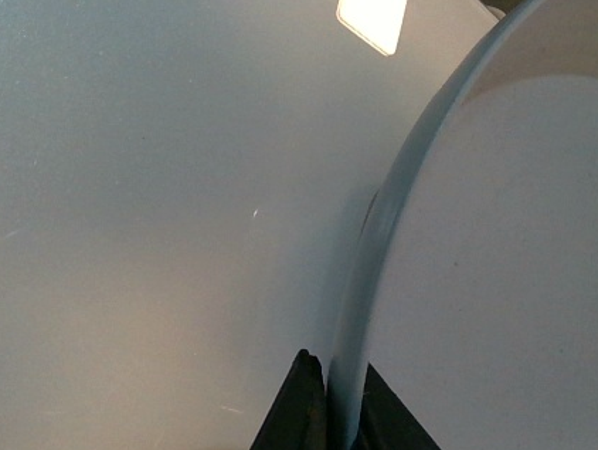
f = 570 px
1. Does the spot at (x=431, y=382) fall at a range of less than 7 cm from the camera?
no
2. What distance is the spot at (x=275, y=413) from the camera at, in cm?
about 8.0 cm
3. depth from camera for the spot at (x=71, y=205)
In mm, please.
about 338 mm
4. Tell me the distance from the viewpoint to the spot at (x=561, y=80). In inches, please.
about 5.5 in
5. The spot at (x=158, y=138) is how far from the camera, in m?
about 0.381 m
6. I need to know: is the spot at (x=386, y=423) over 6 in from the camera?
no
